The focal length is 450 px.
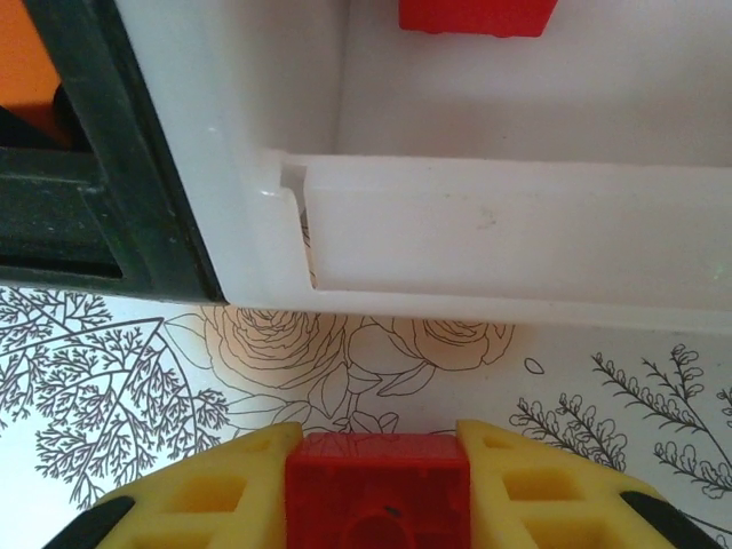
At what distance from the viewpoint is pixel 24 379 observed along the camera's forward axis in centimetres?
11.0

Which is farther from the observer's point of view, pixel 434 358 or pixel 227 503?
pixel 434 358

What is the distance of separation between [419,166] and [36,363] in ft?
0.359

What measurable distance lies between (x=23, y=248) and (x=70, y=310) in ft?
0.134

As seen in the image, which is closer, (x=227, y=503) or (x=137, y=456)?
(x=227, y=503)

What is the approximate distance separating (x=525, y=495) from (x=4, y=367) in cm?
12.3

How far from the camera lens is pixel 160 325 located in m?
0.107

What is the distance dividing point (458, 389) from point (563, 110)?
6.8 cm

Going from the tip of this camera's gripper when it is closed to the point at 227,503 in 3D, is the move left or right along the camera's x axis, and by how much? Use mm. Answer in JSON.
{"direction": "left", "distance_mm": 21}

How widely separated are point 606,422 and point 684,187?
0.060 metres

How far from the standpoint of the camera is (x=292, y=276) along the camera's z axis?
0.065 metres

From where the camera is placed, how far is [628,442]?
0.309 ft

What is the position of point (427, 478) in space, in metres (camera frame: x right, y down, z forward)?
(0.010, 0.035, 0.076)

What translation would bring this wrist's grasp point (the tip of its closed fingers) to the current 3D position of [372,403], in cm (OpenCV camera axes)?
(-0.1, -0.7, 0.7)

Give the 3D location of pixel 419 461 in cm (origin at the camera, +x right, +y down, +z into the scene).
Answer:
(0.9, 3.2, 7.6)

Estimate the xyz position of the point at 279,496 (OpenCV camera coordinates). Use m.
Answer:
(-0.015, 0.037, 0.074)

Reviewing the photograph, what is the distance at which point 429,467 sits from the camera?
3.00 inches

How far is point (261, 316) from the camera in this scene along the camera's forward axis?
0.344 ft

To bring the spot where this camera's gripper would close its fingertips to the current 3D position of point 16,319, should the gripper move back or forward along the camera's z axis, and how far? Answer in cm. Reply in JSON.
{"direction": "forward", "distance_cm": 1.8}

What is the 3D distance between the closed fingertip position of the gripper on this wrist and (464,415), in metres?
0.021

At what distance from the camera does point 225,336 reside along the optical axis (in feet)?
0.346

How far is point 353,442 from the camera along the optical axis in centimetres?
8.9

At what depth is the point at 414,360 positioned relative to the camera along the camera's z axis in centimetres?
10.0

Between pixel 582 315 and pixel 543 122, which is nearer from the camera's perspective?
pixel 582 315

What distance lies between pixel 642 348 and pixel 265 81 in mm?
92
